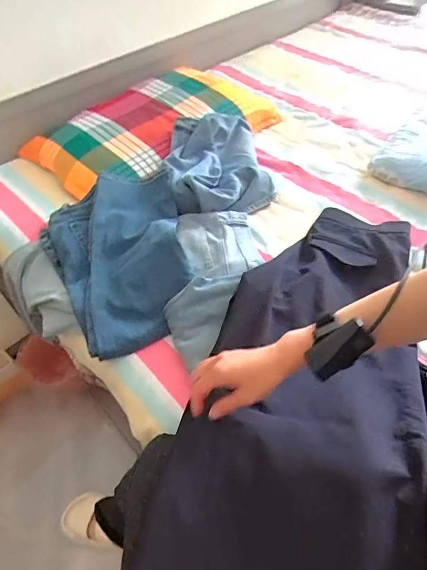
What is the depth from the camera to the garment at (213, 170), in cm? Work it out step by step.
Edges: (168, 177), (272, 178)
Real span across the line of sight ≈ 25.3 cm
Span in pixels = sqrt((272 - 168)^2 + (178 - 177)^2) = 104 px
Focal length ≈ 380 px
Depth = focal length * real span / span in pixels = 380 * 25.3 / 104 = 92.4 cm
